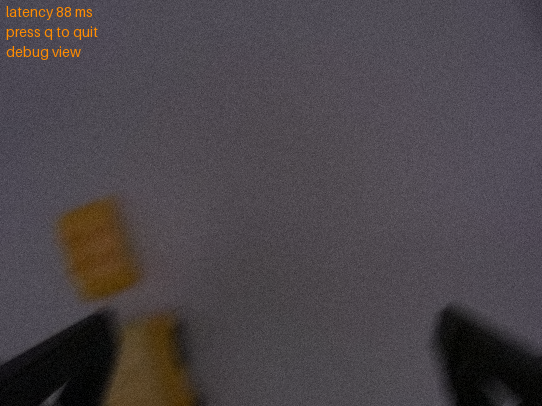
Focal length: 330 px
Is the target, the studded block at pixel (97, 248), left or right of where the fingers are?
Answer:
I'd say left.
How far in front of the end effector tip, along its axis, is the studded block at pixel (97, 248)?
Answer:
Close to 93 millimetres.
